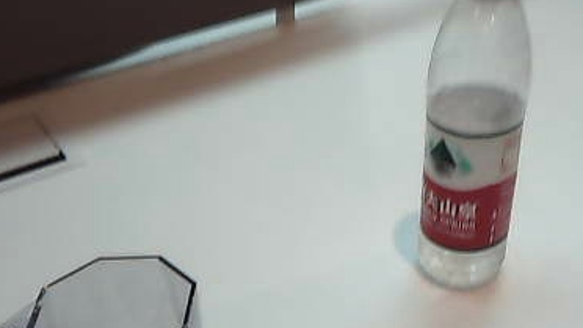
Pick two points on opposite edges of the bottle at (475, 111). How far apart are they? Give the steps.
Physical size: about 5.8 cm
Edge pixels: (426, 108), (523, 114)
Size in the image = sqrt((523 - 426)^2 + (114 - 108)^2) = 97 px
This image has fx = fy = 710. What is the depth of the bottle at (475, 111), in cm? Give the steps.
Distance = focal length * physical size / size in the image = 710 * 5.8 / 97 = 42.5 cm
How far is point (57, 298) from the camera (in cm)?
36.2
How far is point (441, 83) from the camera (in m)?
0.423
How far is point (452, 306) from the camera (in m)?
0.493
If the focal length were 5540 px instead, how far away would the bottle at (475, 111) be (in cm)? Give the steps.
Distance = focal length * physical size / size in the image = 5540 * 5.8 / 97 = 331.3 cm
